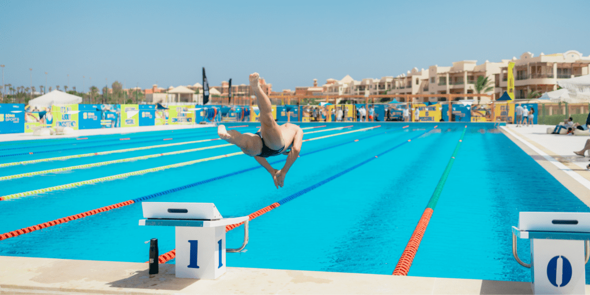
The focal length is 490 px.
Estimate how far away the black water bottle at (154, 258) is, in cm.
330.5
